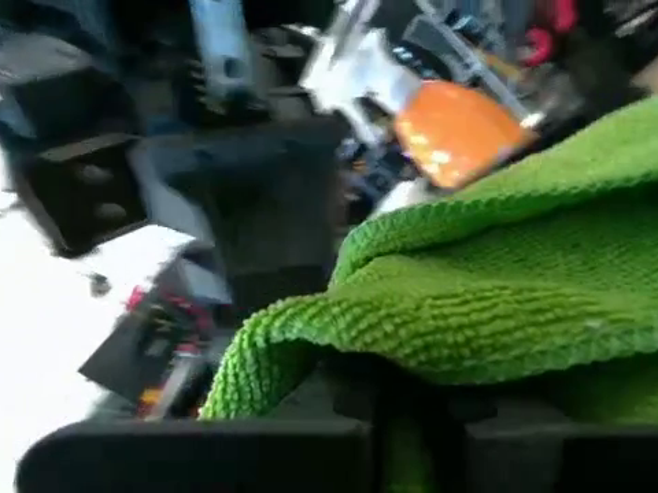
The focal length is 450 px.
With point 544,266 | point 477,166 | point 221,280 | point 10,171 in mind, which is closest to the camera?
point 544,266

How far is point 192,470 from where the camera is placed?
36 mm

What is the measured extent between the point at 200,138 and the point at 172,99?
0.020 meters

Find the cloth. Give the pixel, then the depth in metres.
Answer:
(455, 348), 0.067 metres

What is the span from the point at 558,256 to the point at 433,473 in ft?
0.168

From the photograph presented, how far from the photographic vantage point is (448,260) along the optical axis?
96 mm

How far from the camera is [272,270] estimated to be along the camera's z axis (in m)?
0.132

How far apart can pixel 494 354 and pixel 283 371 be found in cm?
3.6

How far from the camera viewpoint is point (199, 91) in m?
0.138

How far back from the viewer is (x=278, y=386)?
0.258 ft

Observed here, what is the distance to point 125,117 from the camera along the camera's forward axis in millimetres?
164

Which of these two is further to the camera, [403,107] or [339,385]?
[403,107]

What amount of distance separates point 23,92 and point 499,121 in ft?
0.991

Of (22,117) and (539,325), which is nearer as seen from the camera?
(539,325)

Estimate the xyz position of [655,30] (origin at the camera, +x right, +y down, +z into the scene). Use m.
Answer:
(0.332, -0.219, 0.434)

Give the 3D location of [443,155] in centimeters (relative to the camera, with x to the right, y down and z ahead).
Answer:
(9.2, -7.3, 35.3)

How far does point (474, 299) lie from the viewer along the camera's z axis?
0.239ft

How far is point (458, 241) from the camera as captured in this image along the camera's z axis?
0.098m
